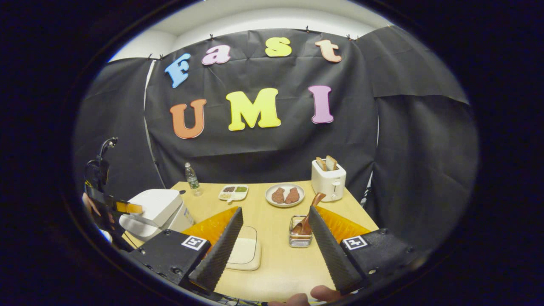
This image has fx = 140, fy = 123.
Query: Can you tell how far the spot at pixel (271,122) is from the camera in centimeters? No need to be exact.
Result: Roughly 87 centimetres.
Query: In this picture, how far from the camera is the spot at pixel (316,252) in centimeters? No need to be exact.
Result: Roughly 31 centimetres.
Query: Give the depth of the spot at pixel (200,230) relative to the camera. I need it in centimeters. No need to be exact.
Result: Roughly 9 centimetres.
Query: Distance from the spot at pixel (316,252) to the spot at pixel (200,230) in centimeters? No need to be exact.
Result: Roughly 41 centimetres.
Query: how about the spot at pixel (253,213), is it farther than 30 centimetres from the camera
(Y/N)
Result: Y.
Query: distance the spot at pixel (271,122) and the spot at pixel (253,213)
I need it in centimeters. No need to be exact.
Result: Roughly 63 centimetres.
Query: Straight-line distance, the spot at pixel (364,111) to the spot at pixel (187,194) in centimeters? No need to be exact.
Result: Roughly 137 centimetres.
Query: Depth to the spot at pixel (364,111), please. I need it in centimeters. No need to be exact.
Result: Roughly 79 centimetres.
